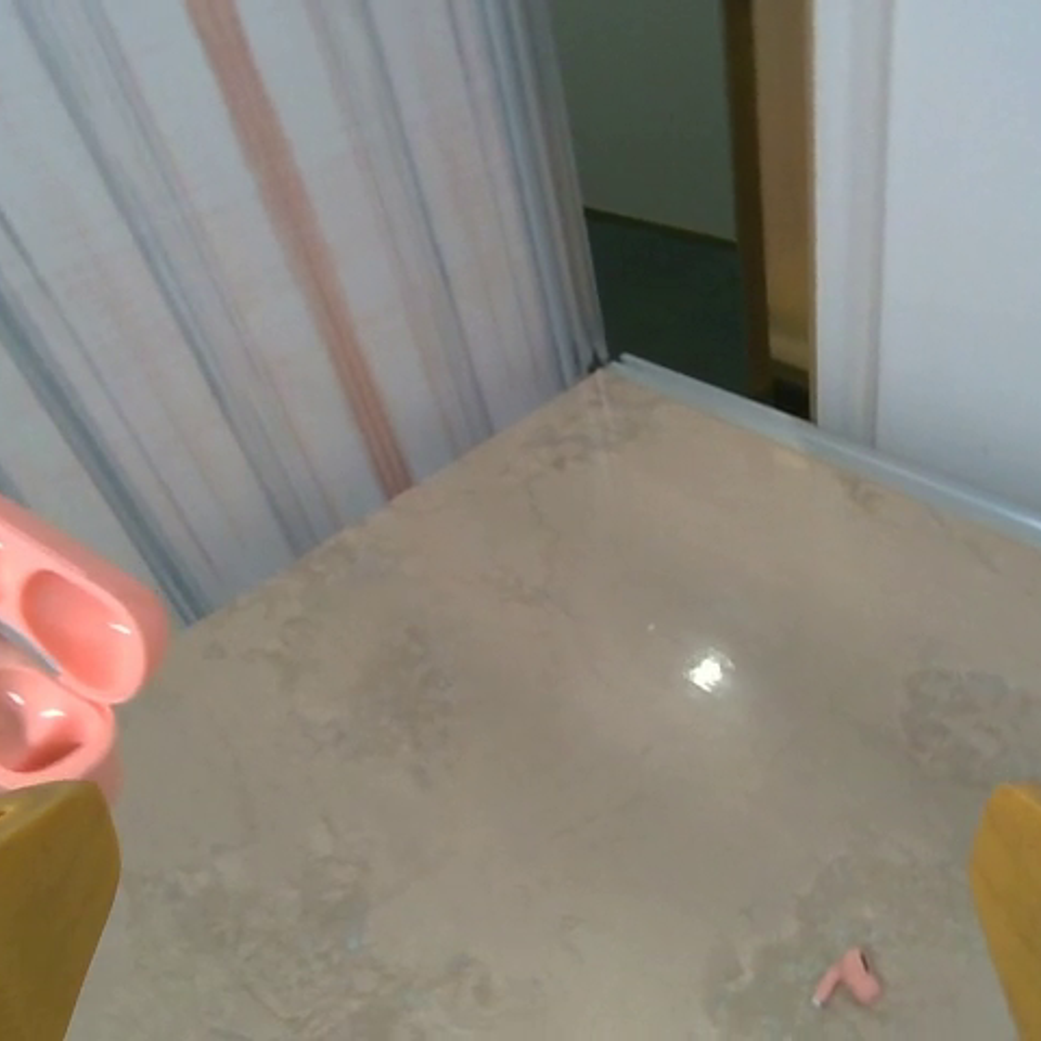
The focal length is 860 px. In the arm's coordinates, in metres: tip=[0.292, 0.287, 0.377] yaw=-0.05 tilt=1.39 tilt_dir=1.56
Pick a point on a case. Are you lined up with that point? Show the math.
Case: at (33, 692)
Going straight down, the gripper lands: below the image
Gap right in the image ≈ -0.099 m
Gap up in the image ≈ 0.048 m
Image right, in the arm's axes = (cos(yaw), sin(yaw)) = (cos(-0.05), sin(-0.05)) = (0.999, -0.050)
Image up, in the arm's axes = (-sin(yaw), cos(yaw)) = (0.050, 0.999)
Move = gap right × image right + gap up × image up = -0.099 × (0.999, -0.050) + 0.048 × (0.050, 0.999) = (-0.097, 0.053) m
Goal = tip + move = (0.292, 0.287) + (-0.097, 0.053) = (0.195, 0.340) m
Length of the move = √((-0.097)² + 0.053²) = 0.111 m
Lined up (within 0.02 m)? 0.111 ≥ 0.02, so no
